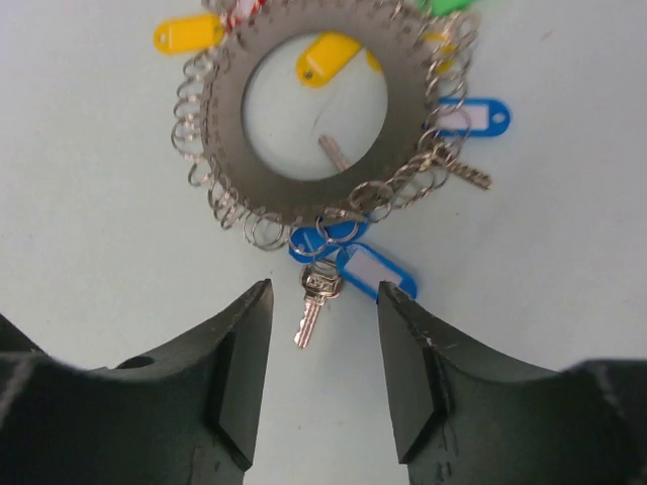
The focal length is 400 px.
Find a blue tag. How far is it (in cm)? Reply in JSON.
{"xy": [490, 116], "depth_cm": 21.4}
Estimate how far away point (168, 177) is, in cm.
25.0
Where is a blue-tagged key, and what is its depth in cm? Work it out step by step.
Pixel: (362, 267)
Edge pixels: (365, 292), (387, 259)
Apparent size = sqrt((387 - 365)**2 + (292 - 259)**2) = 40 px
Physical size ~ 2.2 cm
Depth = focal length * physical size / apparent size = 400 * 2.2 / 40 = 22.0 cm
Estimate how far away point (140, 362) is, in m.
0.077
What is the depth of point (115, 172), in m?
0.258
